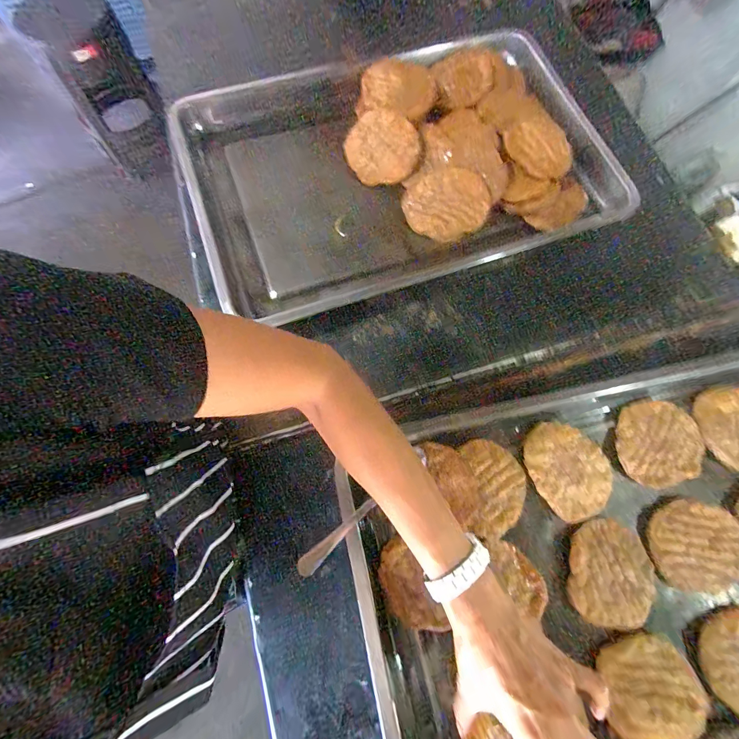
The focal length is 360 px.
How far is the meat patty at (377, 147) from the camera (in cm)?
53.1
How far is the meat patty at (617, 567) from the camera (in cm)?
40.3
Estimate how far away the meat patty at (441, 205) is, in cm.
51.5
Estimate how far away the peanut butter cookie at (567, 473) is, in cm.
43.1
